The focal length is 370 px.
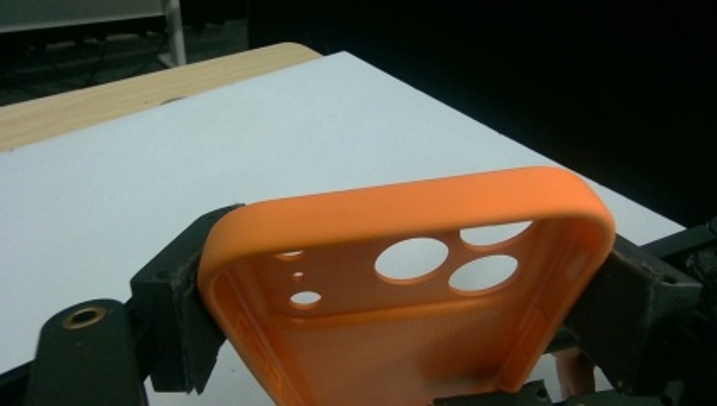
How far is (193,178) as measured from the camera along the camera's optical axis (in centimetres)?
29.2

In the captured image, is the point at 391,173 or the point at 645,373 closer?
the point at 645,373

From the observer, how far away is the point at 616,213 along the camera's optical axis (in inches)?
14.52

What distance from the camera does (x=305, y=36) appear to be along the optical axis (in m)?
1.54

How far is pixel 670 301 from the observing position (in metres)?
0.06

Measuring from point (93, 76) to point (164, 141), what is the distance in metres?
1.67

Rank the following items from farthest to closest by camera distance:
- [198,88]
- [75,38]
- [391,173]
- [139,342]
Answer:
[75,38] → [198,88] → [391,173] → [139,342]

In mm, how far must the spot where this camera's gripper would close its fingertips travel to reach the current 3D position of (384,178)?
229

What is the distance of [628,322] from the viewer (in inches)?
2.62

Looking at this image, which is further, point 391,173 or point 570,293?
point 391,173

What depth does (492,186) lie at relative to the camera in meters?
0.06

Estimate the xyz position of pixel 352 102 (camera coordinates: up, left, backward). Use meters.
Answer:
(0.118, 0.007, -0.430)

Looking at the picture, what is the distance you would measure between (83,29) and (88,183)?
6.561 feet

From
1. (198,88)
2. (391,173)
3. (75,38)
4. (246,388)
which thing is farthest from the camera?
(75,38)

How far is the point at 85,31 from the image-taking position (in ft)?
5.69

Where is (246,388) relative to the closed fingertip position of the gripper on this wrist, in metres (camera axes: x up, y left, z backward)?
(-0.089, 0.068, -0.077)

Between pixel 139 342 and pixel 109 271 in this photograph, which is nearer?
pixel 139 342

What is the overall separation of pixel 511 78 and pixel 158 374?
36.19 inches

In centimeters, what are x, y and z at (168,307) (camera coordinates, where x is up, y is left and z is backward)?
(-1.9, 3.4, -6.6)

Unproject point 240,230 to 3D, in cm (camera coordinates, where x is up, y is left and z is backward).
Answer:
(-0.5, 2.1, -6.4)

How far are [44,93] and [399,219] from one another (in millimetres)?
1900

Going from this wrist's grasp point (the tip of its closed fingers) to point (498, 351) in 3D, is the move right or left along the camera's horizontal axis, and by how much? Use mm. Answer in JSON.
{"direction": "right", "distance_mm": 27}

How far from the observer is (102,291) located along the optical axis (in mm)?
211

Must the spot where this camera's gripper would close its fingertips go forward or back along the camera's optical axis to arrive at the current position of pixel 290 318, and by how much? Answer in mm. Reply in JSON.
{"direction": "back", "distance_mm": 29}

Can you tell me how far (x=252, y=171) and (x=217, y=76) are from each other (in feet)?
0.70

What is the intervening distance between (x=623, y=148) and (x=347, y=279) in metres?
0.84

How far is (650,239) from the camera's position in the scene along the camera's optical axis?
35.1cm
